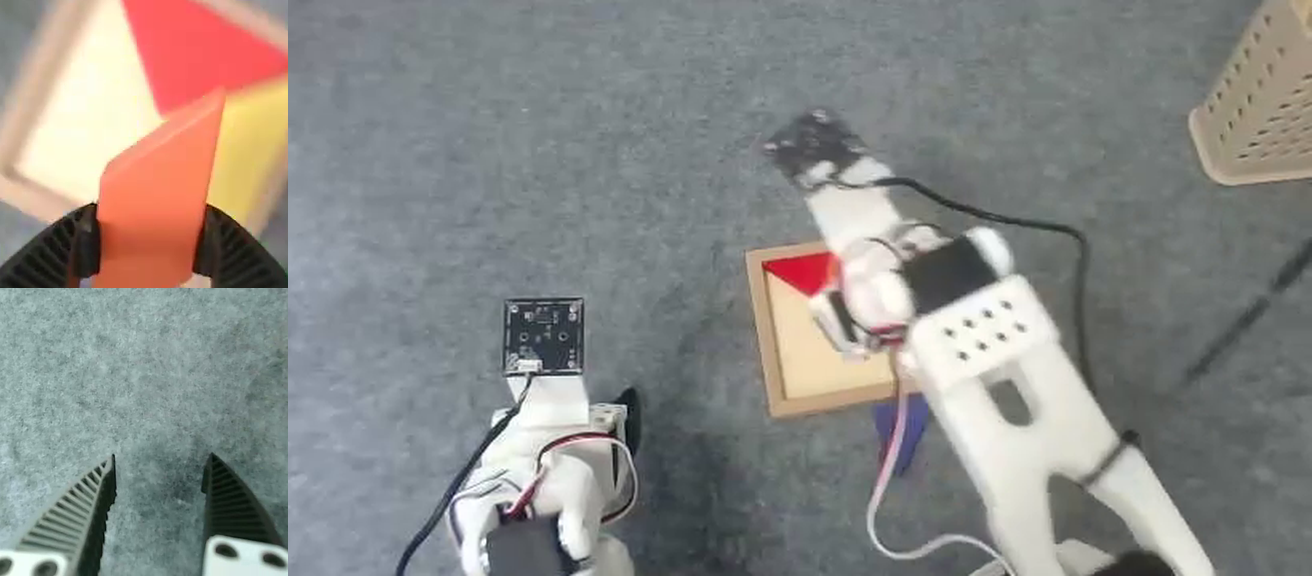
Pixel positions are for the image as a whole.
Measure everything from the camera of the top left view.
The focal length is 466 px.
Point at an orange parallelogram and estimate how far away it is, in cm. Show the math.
Location: (153, 191)
Endpoints: (97, 199), (202, 218)
Size in the image = √((202 − 97)² + (218 − 199)²) = 107 px
Physical size ≈ 2.8 cm
Depth = focal length × physical size / size in the image = 466 × 2.8 / 107 = 12.2 cm
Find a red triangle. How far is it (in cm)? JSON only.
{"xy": [184, 42], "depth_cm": 19.8}
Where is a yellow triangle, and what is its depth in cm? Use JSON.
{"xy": [261, 135], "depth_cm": 20.3}
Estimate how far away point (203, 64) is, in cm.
19.9
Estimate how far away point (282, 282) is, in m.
0.096
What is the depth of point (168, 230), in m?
0.124
